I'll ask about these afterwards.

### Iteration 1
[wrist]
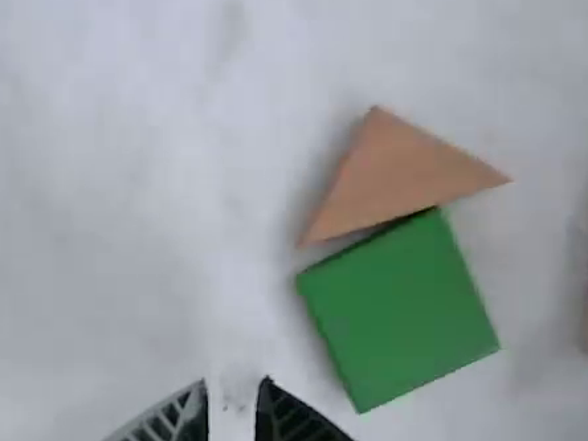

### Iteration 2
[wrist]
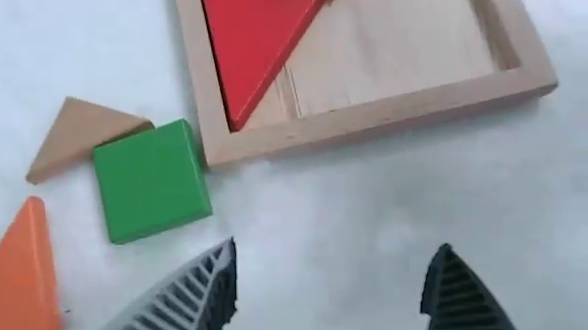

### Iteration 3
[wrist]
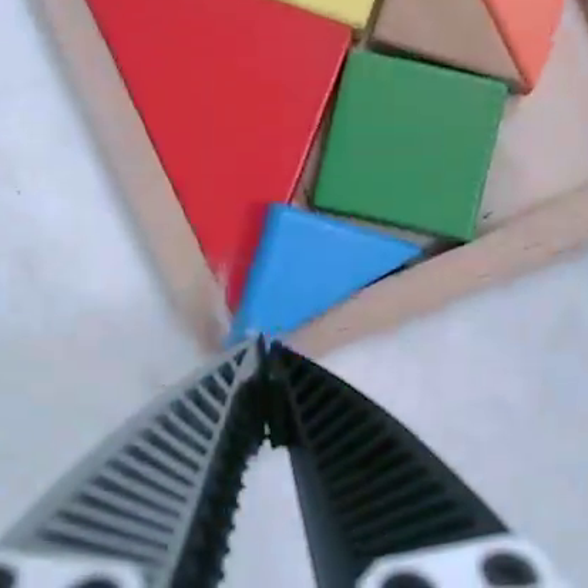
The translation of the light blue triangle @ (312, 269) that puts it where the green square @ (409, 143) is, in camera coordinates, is 21 millimeters to the right, 27 millimeters up and 1 millimeter back.
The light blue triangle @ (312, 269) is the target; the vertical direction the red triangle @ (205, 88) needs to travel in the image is down.
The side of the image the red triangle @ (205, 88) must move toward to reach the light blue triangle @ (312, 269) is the right.
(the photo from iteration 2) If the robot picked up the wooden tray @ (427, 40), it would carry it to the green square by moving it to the left in the frame.
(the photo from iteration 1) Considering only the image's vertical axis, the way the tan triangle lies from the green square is up.
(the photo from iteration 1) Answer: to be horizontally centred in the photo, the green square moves left.
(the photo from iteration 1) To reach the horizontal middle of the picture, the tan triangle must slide left.
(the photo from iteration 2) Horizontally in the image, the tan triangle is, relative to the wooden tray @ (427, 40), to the left.
